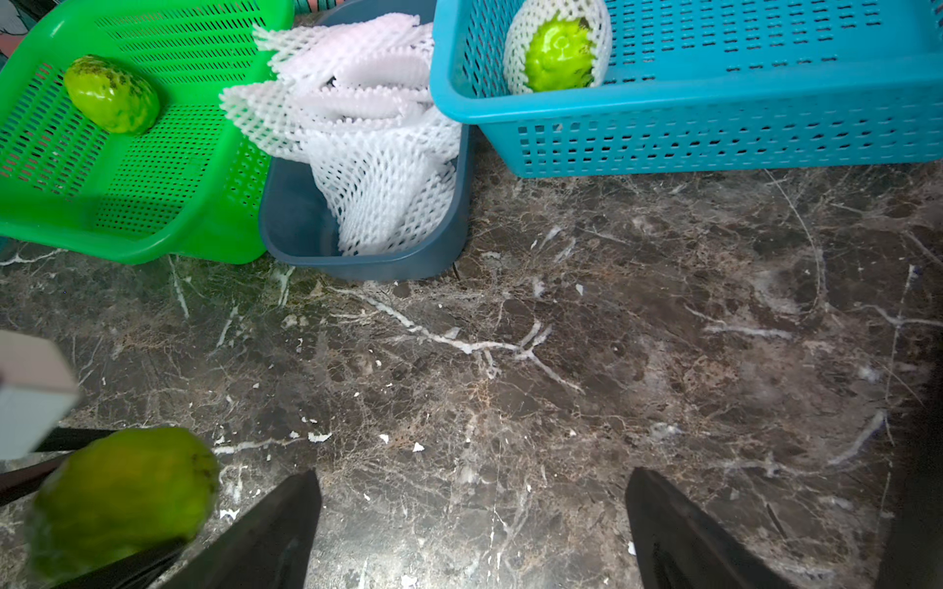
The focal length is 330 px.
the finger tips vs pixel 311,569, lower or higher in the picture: higher
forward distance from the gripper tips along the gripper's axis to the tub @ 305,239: 21.0 cm
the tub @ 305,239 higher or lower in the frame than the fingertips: higher
